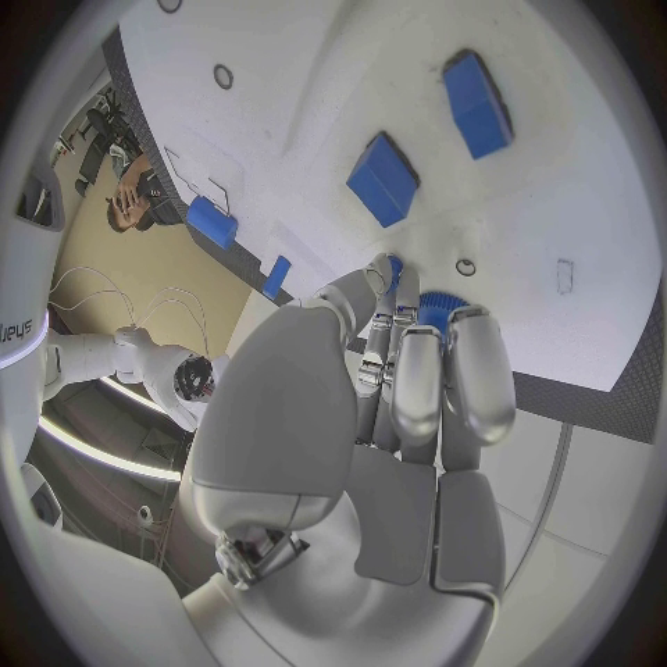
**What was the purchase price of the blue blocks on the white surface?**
The photo cannot show that.

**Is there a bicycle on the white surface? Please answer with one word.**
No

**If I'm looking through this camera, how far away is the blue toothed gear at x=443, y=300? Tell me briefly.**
11 centimeters from the camera.

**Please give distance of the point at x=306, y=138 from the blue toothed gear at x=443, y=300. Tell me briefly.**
They're about 11 centimeters apart.

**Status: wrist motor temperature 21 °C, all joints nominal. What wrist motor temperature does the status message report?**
The reported wrist motor temperature is 21 °C.

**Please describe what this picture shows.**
A grey and silver robotic hand reaches over a white surface holding several blue objects, while a person is visible in the background.

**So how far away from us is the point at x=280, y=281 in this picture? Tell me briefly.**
Approximately 18 centimeters.

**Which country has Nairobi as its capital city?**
Nairobi is the capital city of Kenya.

